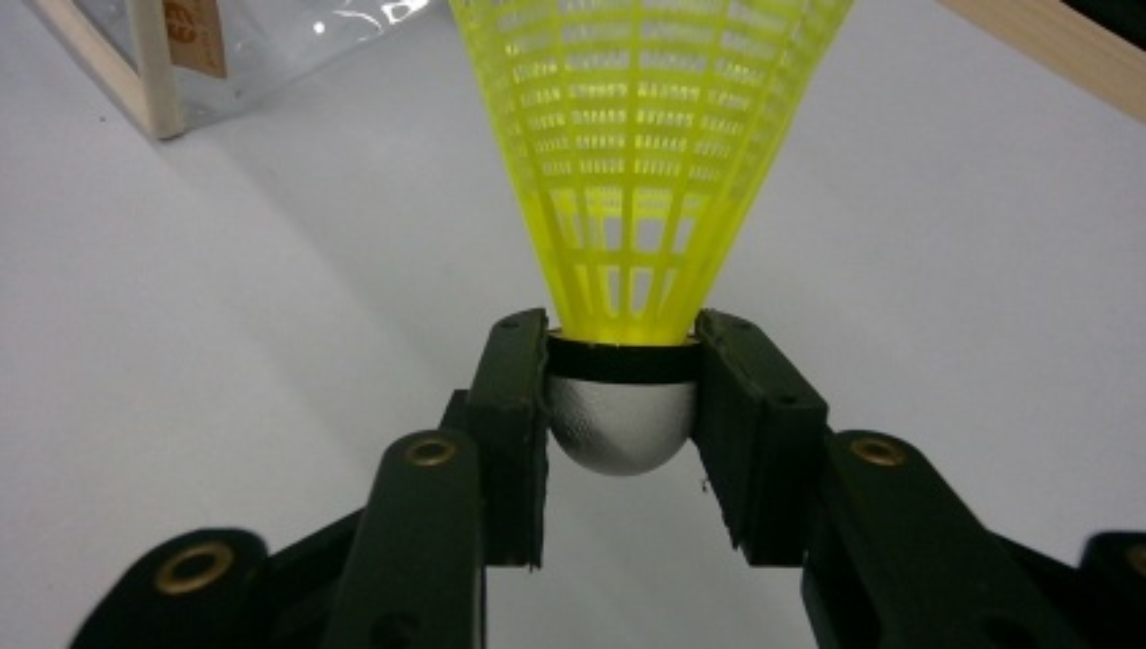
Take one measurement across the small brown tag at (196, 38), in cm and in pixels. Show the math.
True size ≈ 1.9 cm
Edges: (167, 42), (221, 35)
Size in pixels = √((221 - 167)² + (42 - 35)²) = 54 px
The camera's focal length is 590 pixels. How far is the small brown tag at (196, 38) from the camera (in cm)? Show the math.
Depth = focal length · true size / size in pixels = 590 · 1.9 / 54 = 20.8 cm
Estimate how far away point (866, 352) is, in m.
0.21
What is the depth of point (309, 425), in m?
0.18
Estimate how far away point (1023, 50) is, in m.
0.31
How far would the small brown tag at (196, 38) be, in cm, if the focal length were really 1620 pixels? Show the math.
Depth = focal length · true size / size in pixels = 1620 · 1.9 / 54 = 57.0 cm
